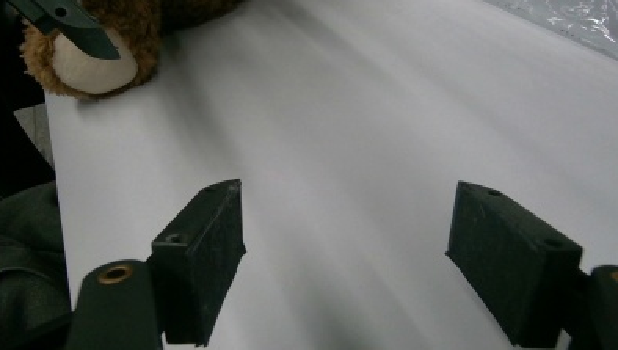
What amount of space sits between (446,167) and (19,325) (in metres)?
0.277

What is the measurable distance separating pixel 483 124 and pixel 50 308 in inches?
11.53

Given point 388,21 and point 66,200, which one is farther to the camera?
point 388,21

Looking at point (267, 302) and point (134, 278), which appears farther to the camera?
point (267, 302)

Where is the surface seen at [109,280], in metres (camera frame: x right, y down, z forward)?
(-0.038, 0.020, 0.065)

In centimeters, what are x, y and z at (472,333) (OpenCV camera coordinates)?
(5.8, 5.6, 11.9)

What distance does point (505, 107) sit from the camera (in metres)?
0.174

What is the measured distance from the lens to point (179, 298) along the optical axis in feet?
0.226

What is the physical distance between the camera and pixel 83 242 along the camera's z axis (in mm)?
176

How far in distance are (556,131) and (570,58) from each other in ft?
0.184

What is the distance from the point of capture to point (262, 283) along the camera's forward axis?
0.478 feet

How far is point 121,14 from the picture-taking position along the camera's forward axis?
0.222m

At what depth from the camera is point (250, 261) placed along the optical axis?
0.501ft

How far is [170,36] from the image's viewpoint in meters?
0.287

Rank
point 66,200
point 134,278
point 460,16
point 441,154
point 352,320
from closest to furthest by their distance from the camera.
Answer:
point 134,278
point 352,320
point 441,154
point 66,200
point 460,16

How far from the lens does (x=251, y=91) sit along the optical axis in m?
0.223

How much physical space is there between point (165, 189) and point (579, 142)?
0.681 feet

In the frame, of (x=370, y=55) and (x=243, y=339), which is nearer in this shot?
(x=243, y=339)

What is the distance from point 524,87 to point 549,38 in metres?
0.046

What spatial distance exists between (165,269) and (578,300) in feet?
0.253

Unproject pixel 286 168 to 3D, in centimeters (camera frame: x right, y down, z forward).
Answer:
(-1.2, -0.3, 18.0)

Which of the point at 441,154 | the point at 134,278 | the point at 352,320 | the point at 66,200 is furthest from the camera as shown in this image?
the point at 66,200

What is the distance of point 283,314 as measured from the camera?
5.36 inches
